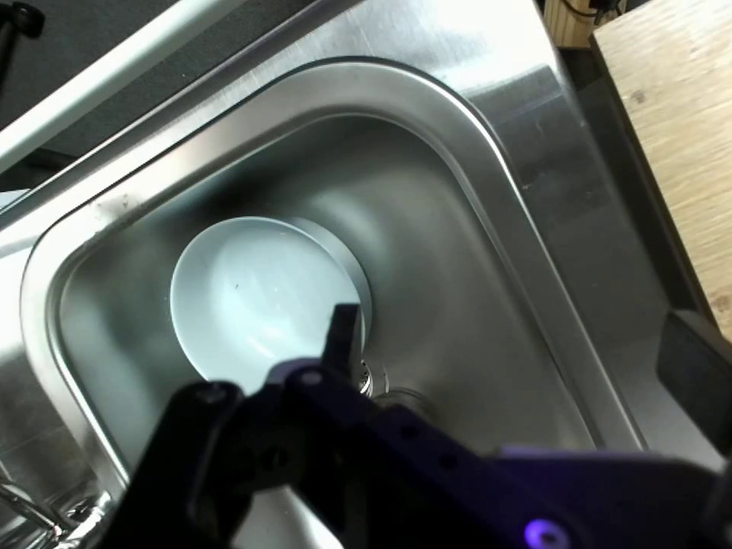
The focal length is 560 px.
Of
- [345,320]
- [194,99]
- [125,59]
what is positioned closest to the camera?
[345,320]

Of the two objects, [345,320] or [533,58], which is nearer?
[345,320]

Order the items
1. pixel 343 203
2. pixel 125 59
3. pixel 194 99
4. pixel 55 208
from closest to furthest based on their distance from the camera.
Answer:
pixel 125 59 < pixel 194 99 < pixel 55 208 < pixel 343 203

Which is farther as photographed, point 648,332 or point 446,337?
point 446,337

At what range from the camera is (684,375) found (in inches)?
5.59

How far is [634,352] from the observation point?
32.5cm

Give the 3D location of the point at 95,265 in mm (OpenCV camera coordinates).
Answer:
(-208, -7, 443)

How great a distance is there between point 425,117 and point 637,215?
0.436ft

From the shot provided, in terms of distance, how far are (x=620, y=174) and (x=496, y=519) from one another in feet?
0.931

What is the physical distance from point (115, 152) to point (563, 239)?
1.007 feet

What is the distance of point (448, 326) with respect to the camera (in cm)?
50.8

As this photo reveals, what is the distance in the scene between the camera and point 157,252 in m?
0.495

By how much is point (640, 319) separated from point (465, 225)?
0.186 m

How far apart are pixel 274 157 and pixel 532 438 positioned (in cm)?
34.1

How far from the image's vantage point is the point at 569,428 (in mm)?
497

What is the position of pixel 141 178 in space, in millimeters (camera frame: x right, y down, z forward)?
(-152, -65, 388)

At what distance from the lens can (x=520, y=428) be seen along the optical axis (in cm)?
51.1

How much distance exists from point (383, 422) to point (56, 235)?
0.397 meters

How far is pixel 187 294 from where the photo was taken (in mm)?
516

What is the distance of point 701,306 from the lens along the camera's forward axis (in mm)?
309

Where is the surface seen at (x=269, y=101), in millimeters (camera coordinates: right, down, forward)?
(-59, -106, 348)

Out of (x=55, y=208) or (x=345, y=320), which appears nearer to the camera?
(x=345, y=320)

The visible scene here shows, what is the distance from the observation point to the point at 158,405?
0.518 m
